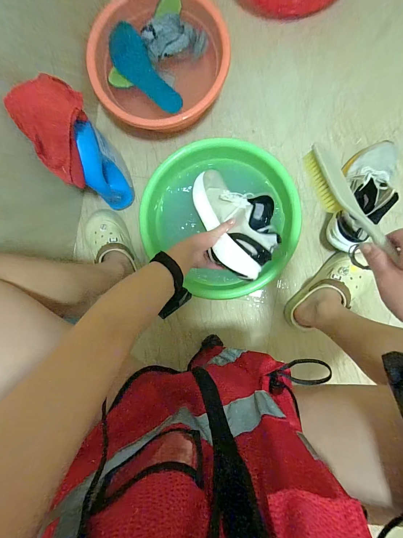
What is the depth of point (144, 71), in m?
0.616
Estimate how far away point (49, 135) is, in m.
0.450
